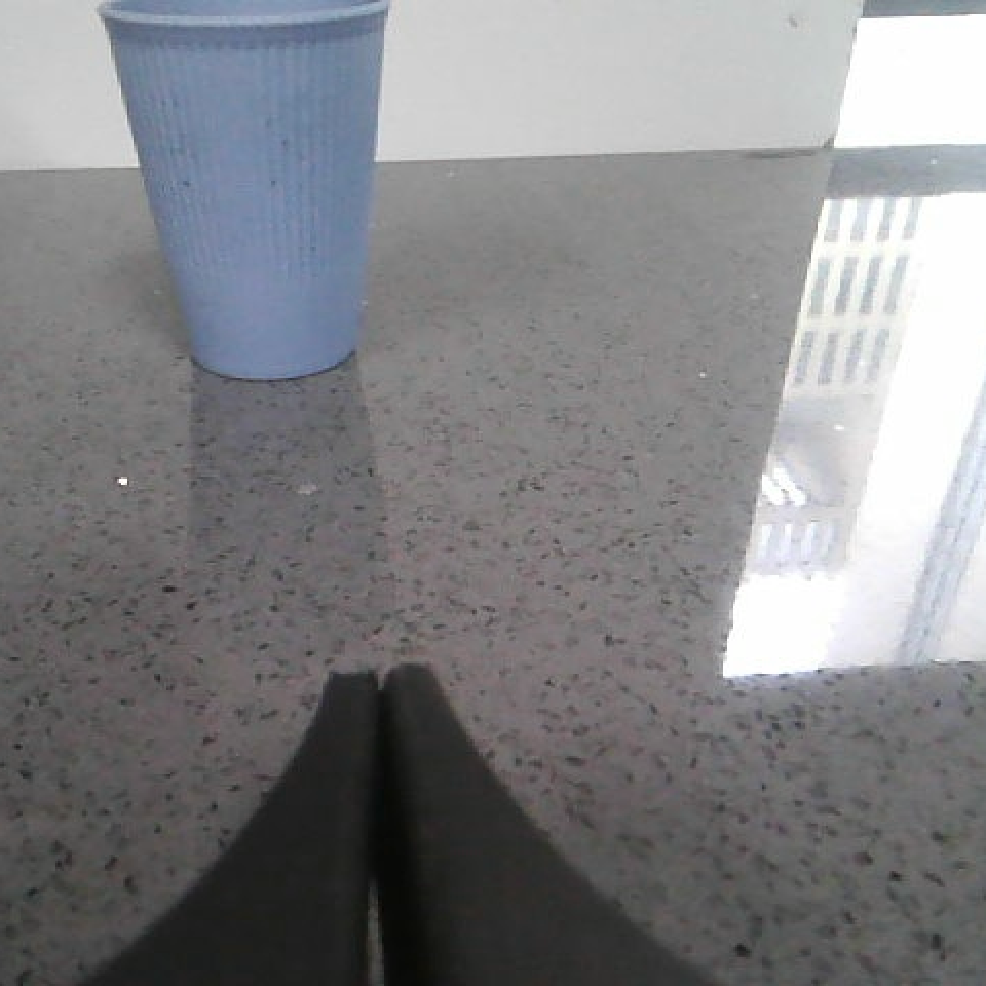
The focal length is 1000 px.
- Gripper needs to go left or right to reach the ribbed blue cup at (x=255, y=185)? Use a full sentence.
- Horizontally, the ribbed blue cup at (x=255, y=185) is offset from the gripper to the left.
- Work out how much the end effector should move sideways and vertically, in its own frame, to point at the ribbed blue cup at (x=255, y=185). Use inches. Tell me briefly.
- You'd move 1.4in left and 1.9in up.
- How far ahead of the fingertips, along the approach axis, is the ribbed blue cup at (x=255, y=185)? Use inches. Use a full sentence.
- The approach-axis offset between the TCP and the ribbed blue cup at (x=255, y=185) is 7.2in.
